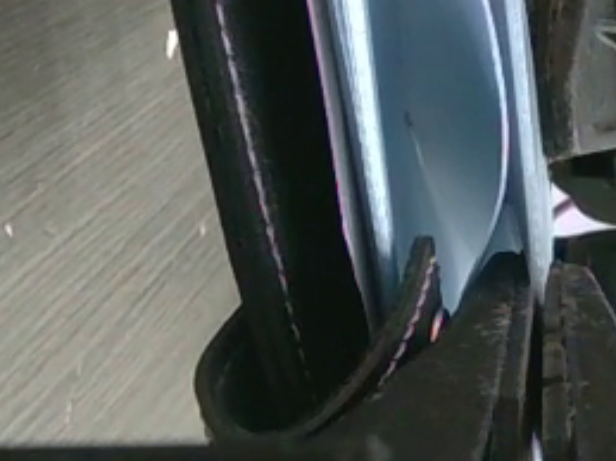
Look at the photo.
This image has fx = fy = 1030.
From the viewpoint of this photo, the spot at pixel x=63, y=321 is 274 millimeters away.
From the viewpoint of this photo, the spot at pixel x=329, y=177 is 125 millimeters away.
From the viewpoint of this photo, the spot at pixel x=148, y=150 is 301 millimeters away.
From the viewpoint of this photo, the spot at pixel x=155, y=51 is 298 millimeters away.
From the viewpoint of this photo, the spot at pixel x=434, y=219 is 138 millimeters away.
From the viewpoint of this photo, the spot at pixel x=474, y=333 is 109 millimeters away.
